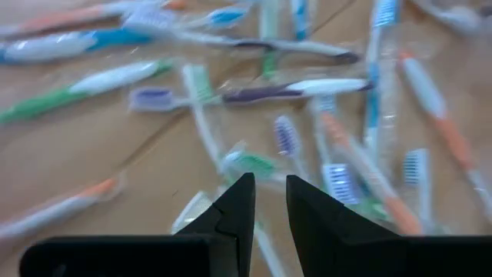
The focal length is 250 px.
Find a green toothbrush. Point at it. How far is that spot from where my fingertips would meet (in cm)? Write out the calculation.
Where the fingertips would meet: pixel (271, 184), depth ≈ 11.0 cm
Green toothbrush: pixel (115, 78), depth ≈ 18.2 cm
Forward = object depth − fingertip depth = 18.2 − 11.0 = 7.2 cm
Right of the fingertips ≈ -10.8 cm
Down from the fingertips ≈ -6.5 cm
Straight-line distance = √(forward² + right² + down²) = √(7.2² + (-10.8)² + (-6.5)²) = 14.5 cm
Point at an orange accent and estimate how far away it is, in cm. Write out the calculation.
Location: (407, 222)
Opposite edges: (395, 220), (411, 211)
Size in the image = √((411 − 395)² + (220 − 211)²) = 18 px
Real size ≈ 1.4 cm
Depth = focal length × real size ÷ size in the image = 250 × 1.4 ÷ 18 = 19.4 cm
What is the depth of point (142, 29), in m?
0.19
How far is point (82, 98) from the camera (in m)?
0.18
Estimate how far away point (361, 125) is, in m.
0.20
